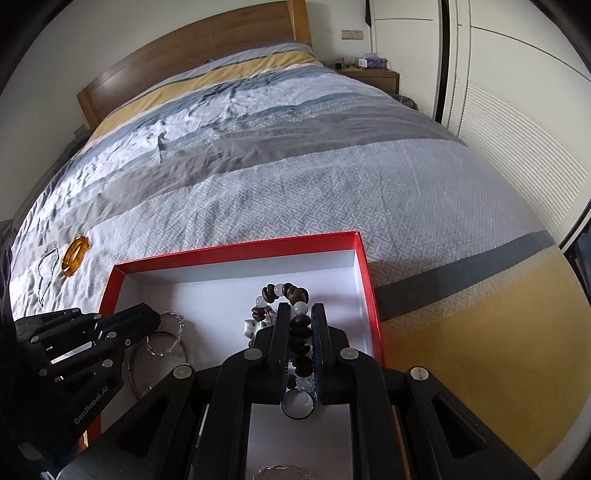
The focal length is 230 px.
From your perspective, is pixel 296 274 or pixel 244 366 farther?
pixel 296 274

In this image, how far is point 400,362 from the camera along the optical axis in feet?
0.37

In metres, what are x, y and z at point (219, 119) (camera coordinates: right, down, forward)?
(-0.179, -0.291, 0.420)

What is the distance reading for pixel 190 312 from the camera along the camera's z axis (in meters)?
0.15

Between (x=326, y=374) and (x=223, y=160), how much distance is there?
284 millimetres

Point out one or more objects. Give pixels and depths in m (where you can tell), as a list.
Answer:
- fine silver chain (46, 271)
- red-rimmed white cardboard box (364, 281): 0.117 m

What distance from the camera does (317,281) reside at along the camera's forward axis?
0.500 feet

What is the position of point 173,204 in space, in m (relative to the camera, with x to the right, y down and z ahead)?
(-0.148, -0.055, 0.232)

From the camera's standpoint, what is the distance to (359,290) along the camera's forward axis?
5.31 inches

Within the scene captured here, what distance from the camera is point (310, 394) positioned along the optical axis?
0.368 feet

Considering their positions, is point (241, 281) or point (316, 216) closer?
point (241, 281)

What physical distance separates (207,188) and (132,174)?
0.837ft

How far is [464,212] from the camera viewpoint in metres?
0.17

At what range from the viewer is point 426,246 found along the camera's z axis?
15.8cm

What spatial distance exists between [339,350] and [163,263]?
0.14 meters

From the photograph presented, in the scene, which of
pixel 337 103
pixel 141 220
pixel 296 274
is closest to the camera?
pixel 296 274

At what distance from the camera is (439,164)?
0.22 meters

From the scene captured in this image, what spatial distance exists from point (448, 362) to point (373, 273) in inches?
3.15
